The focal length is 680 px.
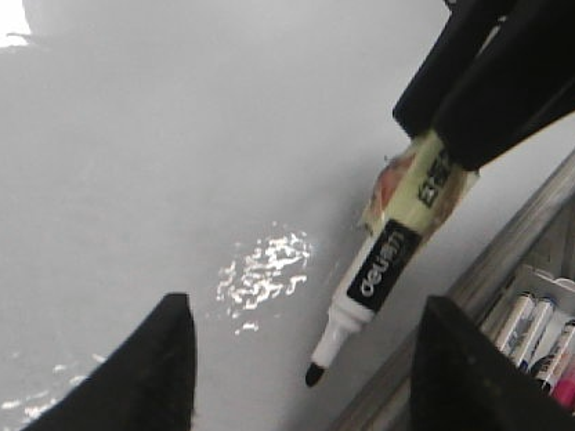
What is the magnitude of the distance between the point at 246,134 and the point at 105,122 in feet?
0.218

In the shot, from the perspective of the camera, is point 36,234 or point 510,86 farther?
point 36,234

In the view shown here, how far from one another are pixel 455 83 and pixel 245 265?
11.7cm

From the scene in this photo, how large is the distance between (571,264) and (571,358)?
19.3cm

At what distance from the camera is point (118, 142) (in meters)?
0.271

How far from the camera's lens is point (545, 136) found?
18.17 inches

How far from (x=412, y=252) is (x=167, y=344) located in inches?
4.94

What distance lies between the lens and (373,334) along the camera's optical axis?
31.1 cm

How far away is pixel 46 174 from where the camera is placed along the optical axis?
0.249 m

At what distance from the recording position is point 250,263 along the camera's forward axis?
28.7 centimetres

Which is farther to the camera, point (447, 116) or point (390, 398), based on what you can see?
point (390, 398)

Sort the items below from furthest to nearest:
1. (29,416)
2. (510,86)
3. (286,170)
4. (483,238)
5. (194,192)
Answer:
(483,238) → (286,170) → (194,192) → (29,416) → (510,86)

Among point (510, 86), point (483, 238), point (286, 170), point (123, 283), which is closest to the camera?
point (510, 86)

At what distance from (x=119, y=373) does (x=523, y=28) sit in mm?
155

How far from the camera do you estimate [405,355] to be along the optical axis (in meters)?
0.316

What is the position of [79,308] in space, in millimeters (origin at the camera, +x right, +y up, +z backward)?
(-71, -31, -241)

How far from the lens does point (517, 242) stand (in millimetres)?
395

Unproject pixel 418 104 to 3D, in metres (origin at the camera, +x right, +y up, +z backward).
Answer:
(0.043, 0.036, -0.220)

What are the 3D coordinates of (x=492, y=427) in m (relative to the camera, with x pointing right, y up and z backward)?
(0.023, -0.024, -0.079)

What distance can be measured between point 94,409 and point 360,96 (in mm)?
304

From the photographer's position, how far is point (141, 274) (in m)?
0.258

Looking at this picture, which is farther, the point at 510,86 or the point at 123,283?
the point at 123,283

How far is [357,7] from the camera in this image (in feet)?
1.286
